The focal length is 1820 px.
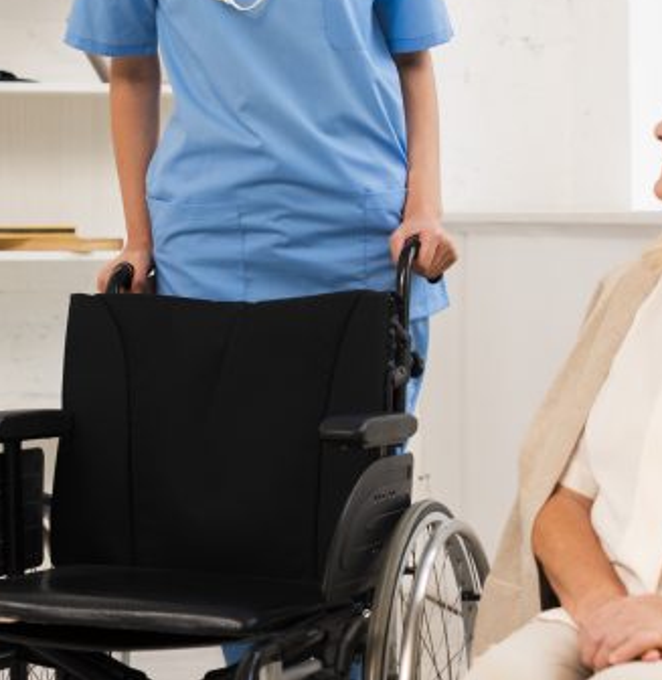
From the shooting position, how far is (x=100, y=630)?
1928 mm

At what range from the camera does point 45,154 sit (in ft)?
13.1

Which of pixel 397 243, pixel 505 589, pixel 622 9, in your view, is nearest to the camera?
pixel 505 589

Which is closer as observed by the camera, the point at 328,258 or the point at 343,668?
the point at 343,668

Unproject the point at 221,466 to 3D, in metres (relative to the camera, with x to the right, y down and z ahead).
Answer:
(-0.13, 0.15, 2.15)

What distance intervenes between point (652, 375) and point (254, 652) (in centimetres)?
48

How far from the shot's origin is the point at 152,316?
220 cm

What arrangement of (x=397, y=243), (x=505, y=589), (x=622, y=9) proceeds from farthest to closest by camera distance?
(x=622, y=9), (x=397, y=243), (x=505, y=589)

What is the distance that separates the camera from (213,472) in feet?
7.06

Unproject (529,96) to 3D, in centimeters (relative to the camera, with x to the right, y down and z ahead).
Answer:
(44, -54, 405)

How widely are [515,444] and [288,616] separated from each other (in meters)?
1.75

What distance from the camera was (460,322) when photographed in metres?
3.92

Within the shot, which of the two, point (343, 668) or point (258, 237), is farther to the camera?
point (258, 237)

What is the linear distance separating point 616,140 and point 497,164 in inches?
16.2

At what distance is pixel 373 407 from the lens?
2.06m

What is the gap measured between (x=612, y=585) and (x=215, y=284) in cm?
77

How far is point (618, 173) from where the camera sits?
371 centimetres

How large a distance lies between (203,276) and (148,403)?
0.21m

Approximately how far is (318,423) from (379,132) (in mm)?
416

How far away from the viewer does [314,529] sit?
82.1 inches

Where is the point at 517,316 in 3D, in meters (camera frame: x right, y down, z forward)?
(0.37, -0.05, 3.58)

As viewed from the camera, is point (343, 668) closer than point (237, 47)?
Yes

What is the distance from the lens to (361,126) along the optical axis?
2.28m
